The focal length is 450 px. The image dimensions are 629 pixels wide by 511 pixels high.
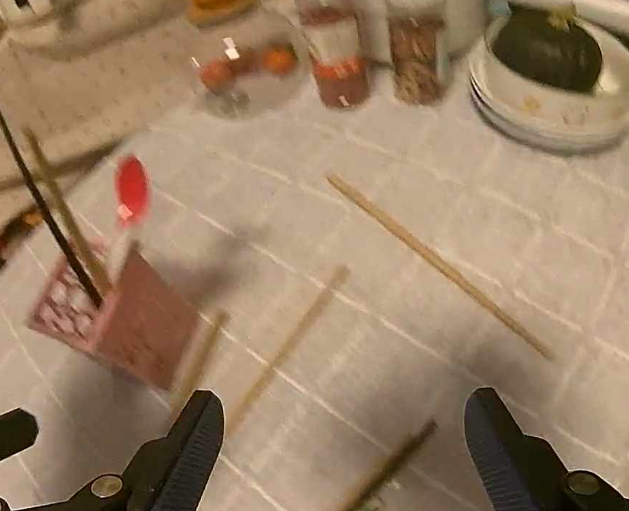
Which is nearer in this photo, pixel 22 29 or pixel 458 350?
pixel 458 350

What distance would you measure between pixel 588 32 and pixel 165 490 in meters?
0.430

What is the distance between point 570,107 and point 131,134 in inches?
24.91

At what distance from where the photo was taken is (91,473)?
29.2cm

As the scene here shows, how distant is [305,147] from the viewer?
430mm

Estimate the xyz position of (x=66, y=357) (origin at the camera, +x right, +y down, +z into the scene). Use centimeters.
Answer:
(-22.9, 8.9, 35.6)

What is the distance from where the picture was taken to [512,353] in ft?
0.908

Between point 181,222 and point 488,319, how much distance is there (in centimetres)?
28.5

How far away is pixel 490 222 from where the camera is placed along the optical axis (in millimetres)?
337

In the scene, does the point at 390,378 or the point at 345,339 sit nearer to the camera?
the point at 390,378

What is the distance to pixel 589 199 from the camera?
32.7cm

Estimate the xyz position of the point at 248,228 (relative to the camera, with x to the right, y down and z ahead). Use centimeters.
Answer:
(-5.8, -2.4, 38.8)

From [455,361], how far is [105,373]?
280 millimetres

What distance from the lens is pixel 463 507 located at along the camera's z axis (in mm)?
229

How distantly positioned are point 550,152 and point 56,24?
70.0 cm

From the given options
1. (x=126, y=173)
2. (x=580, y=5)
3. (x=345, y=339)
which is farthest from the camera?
(x=580, y=5)

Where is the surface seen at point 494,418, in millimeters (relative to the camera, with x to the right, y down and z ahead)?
(42, 38, 94)

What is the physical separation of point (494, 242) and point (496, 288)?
0.041m

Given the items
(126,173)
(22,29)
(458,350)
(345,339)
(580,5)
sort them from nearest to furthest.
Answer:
(126,173)
(458,350)
(345,339)
(580,5)
(22,29)

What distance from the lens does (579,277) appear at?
293mm

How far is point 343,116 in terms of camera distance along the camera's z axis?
0.445 metres

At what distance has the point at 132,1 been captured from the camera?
1.830ft

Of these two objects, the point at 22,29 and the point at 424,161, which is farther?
the point at 22,29
